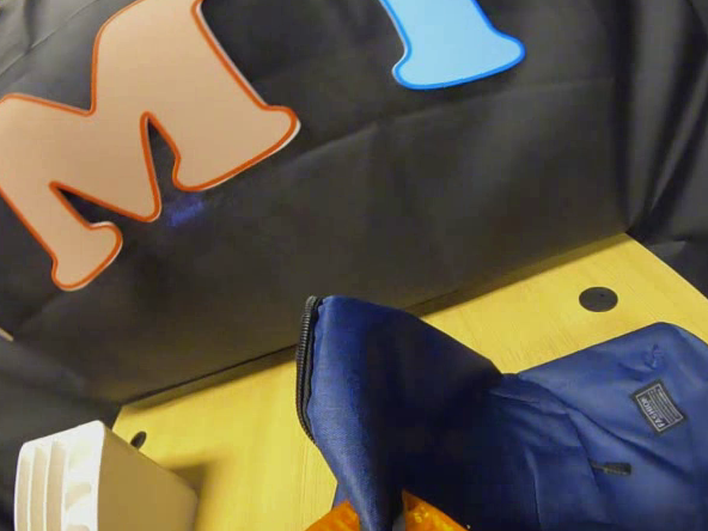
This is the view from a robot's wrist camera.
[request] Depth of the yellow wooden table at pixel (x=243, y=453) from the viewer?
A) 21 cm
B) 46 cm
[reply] B)
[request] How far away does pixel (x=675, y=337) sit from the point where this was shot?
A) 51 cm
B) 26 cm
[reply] B)
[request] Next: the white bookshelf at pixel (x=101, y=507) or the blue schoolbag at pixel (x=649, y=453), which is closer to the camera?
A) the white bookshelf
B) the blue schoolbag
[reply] B)
